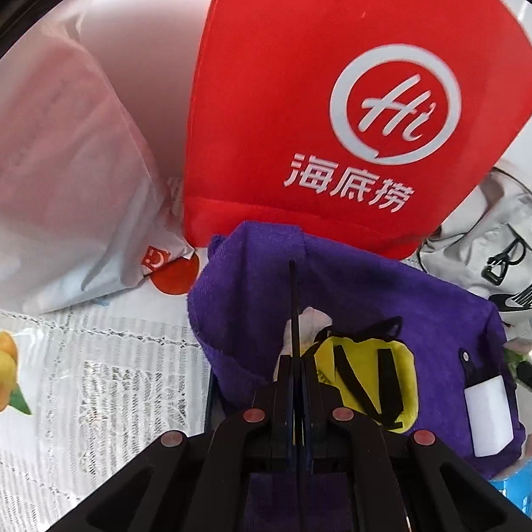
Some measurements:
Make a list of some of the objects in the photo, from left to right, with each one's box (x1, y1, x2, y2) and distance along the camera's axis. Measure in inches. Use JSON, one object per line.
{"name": "white cloth", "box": [273, 307, 333, 381], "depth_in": 7.0}
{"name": "yellow black pouch", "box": [303, 317, 419, 433], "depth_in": 7.1}

